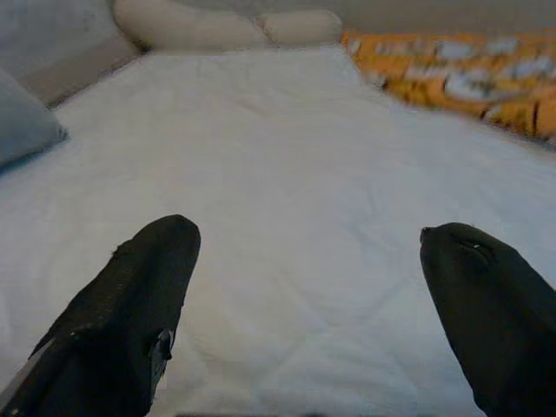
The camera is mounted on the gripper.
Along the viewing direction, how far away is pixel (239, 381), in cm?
about 29.5 centimetres
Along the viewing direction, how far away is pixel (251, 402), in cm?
about 29.2 centimetres
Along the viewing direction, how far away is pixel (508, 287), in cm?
about 6.6 centimetres
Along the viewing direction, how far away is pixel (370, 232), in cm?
about 39.6 centimetres
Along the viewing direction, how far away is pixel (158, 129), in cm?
about 64.3 centimetres
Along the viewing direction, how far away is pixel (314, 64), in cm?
about 97.5 centimetres
